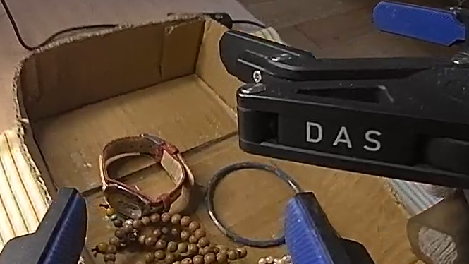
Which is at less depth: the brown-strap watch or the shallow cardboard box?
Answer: Between the brown-strap watch and the shallow cardboard box, the one more in the foreground is the brown-strap watch.
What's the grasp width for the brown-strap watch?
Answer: Side to side, the width of the brown-strap watch is about 58 millimetres.
